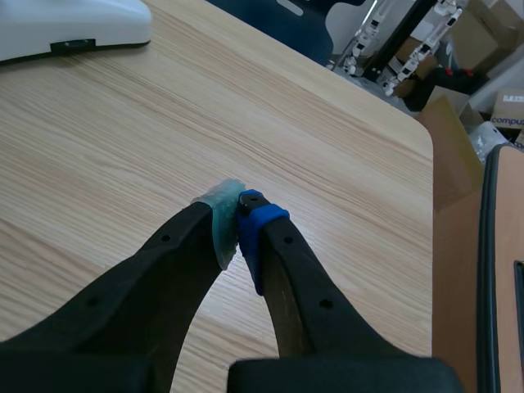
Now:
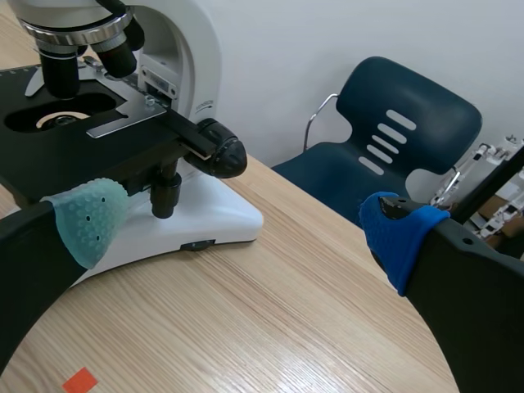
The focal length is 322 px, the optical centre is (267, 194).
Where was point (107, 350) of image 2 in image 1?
out of view
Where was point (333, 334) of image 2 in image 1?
[246, 128]
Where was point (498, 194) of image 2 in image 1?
[413, 35]
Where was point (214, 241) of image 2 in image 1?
[93, 41]
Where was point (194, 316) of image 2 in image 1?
[87, 120]
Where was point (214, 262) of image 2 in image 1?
[102, 69]
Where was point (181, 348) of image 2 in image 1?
[76, 149]
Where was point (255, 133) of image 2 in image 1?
out of view
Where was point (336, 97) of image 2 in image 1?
out of view
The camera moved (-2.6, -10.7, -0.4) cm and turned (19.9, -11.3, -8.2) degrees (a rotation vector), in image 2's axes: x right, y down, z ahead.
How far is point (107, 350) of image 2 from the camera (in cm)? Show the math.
Match in image 1: out of view, so can't triangulate
Depth ~ 29.1 cm
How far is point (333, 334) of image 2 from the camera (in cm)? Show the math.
Match in image 1: (246, 128)
Lens distortion: small
With the camera's turn undone = (246, 128) rotated by (-19.9, 11.3, 8.2) degrees = (312, 243)
Parallax in y = 243 - 334 = -91 px
Pixels from centre = 243 - 194 = 49 px
Depth = (focal length * move down - pixels from centre * move ahead) / parallax = (322 * (-10.7) - 49 * (-0.4)) / (-91) = (-3445.4 - (-19.6)) / (-91) = -3425.8 / (-91) = 37.6 cm
